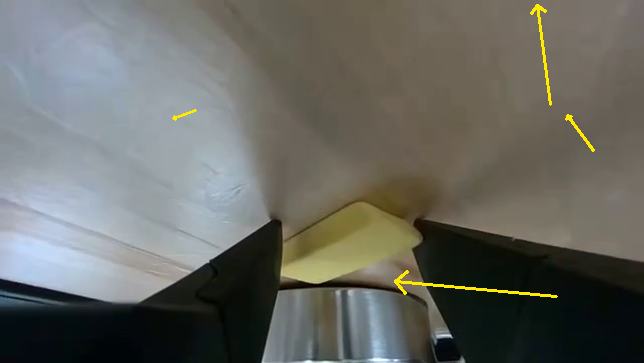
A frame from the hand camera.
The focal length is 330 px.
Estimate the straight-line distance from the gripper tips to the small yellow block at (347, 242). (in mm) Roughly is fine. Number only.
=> 4
